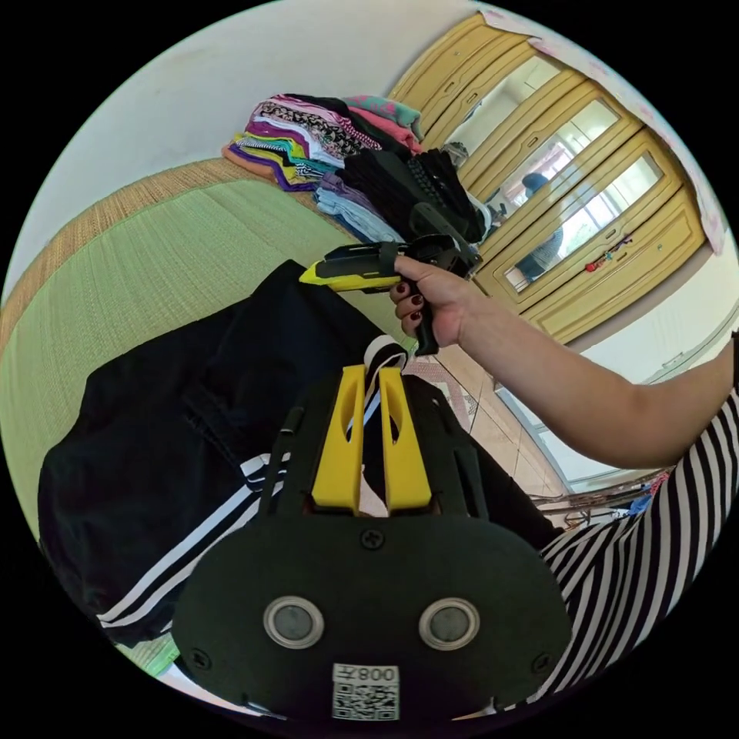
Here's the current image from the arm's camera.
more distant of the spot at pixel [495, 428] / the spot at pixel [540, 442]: The spot at pixel [540, 442].
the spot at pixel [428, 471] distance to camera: 0.2 feet.
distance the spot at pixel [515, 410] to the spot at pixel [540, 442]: 2.3 feet.
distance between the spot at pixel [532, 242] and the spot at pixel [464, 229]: 2.7 feet.
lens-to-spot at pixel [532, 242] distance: 3.5 feet.
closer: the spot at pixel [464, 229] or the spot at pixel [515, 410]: The spot at pixel [464, 229].
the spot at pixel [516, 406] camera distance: 6.8 feet.
